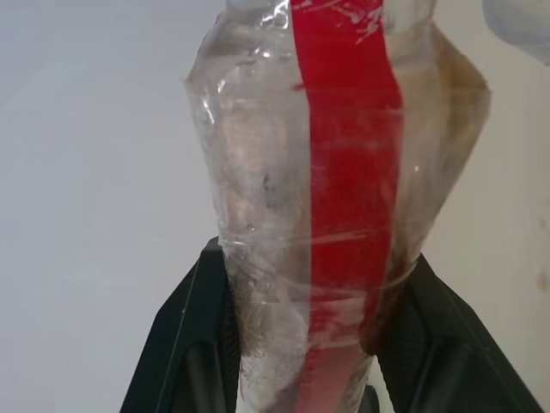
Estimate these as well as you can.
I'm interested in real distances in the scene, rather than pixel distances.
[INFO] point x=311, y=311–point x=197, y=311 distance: 0.9in
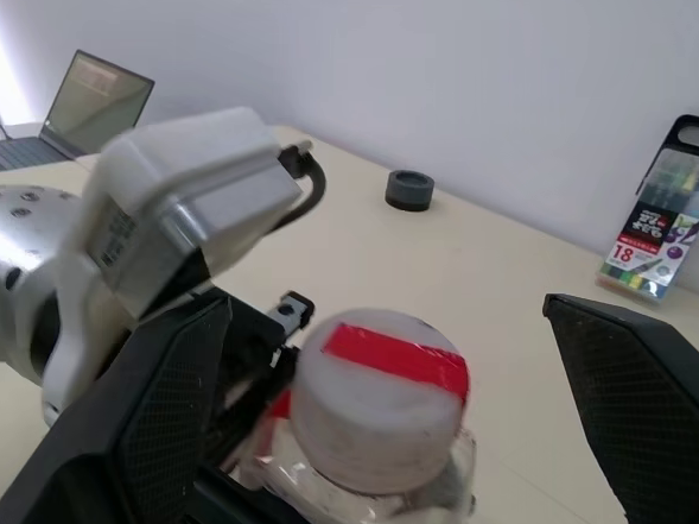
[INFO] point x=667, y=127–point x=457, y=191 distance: 10.5in
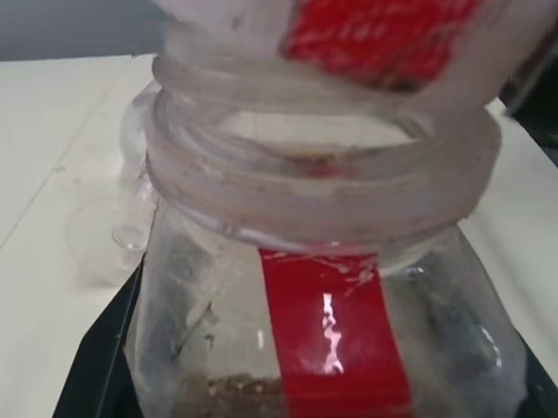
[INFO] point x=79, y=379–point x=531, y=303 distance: 11.6in
